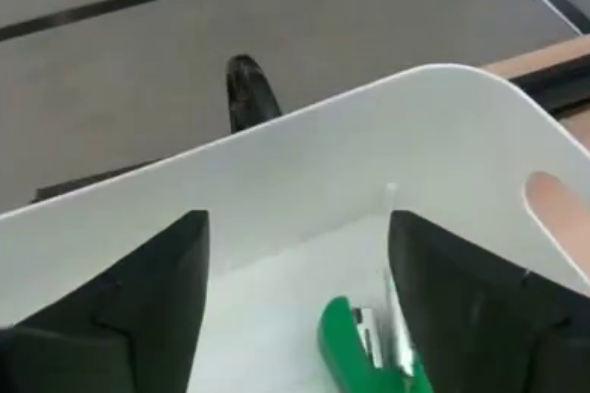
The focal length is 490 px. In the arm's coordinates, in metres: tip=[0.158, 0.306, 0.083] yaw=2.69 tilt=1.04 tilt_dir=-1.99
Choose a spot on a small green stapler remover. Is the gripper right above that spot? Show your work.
Small green stapler remover: at (367, 352)
Where the gripper would land: (302, 349)
Offset right in the image ≈ 0.021 m
Offset up in the image ≈ -0.006 m
Image right, in the arm's axes = (cos(yaw), sin(yaw)) = (cos(2.69), sin(2.69)) = (-0.900, 0.436)
Image up, in the arm's axes = (-sin(yaw), cos(yaw)) = (-0.436, -0.900)
Move = offset right · image right + offset up · image up = 0.021 · (-0.900, 0.436) + (-0.006) · (-0.436, -0.900) = (-0.016, 0.015) m
Goal = tip + move = (0.158, 0.306) + (-0.016, 0.015) = (0.142, 0.321) m
Length of the move = √((-0.016)² + 0.015²) = 0.022 m
Lined up (within 0.02 m)? 0.022 ≥ 0.02, so no
